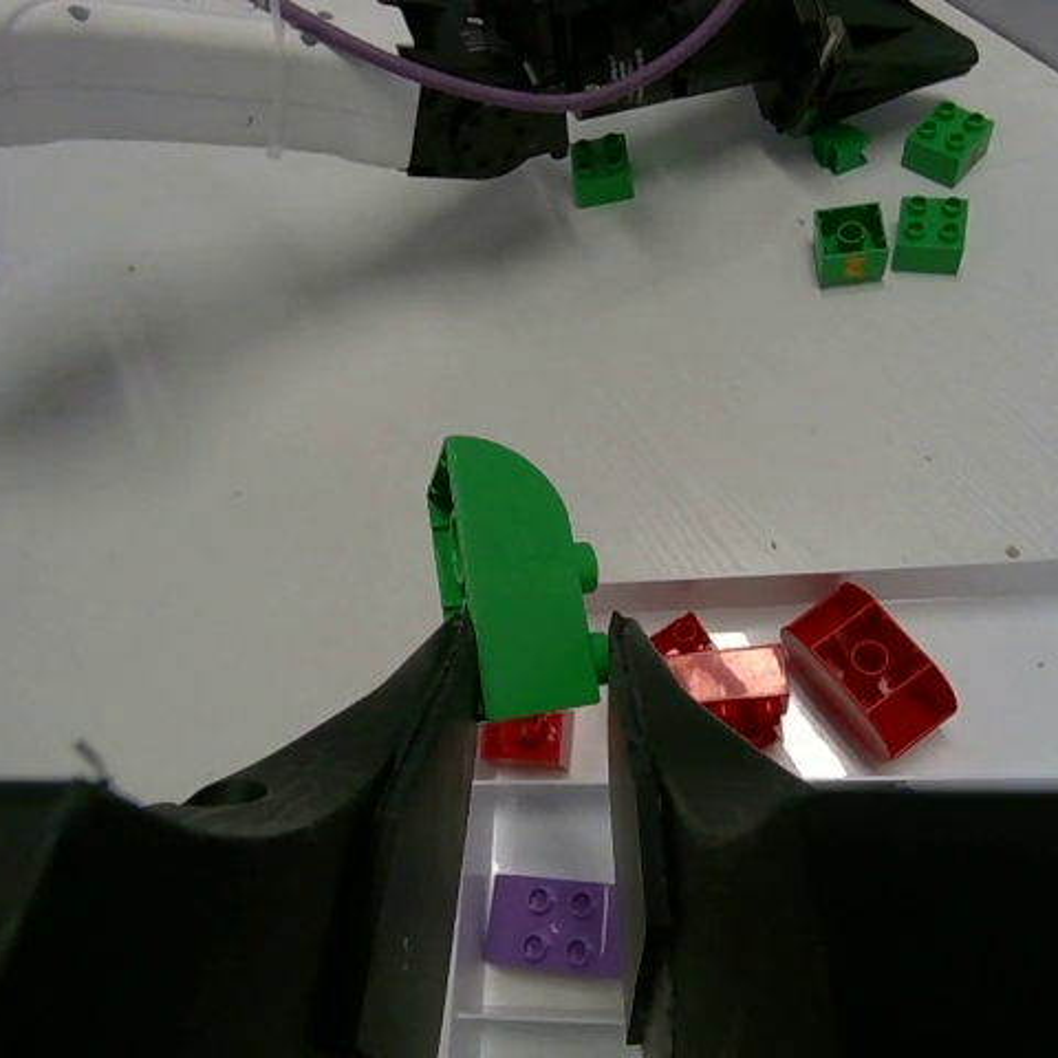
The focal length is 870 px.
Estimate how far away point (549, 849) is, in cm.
34.7
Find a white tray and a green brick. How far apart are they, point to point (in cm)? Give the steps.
White tray: at (1045, 651), depth ~ 34.3 cm
Green brick: at (951, 137), depth ~ 43.3 cm
Offset across the image ~ 24.8 cm
Depth offset = 43.3 - 34.3 = 9.0 cm
Distance = sqrt(offset across the image**2 + depth offset**2) = sqrt(24.8**2 + 9.0**2) = 26.4 cm
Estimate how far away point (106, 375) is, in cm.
50.9
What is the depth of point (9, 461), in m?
0.496
